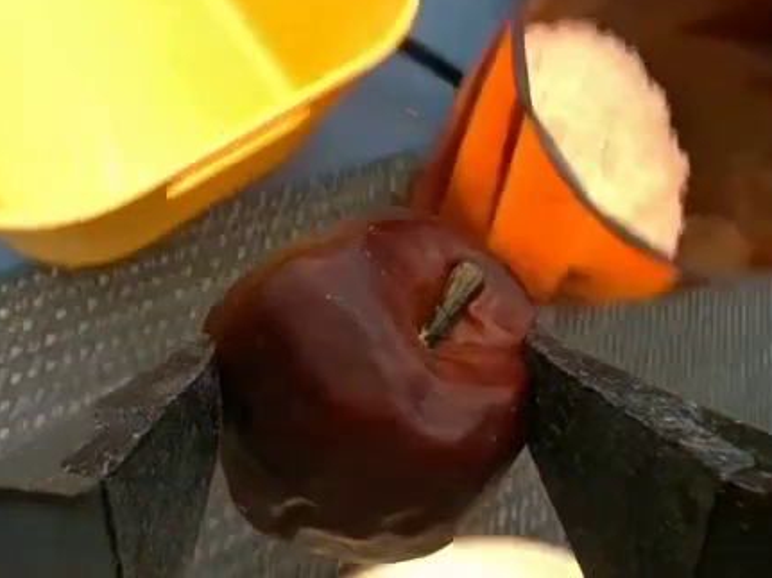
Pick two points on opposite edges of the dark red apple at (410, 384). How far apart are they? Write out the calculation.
Real span ≈ 5.1 cm
Endpoints: (225, 407), (525, 371)
Span in the image = √((525 - 225)² + (407 - 371)²) = 302 px
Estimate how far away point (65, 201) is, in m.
0.204
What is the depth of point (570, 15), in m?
0.164
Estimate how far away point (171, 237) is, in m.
0.211
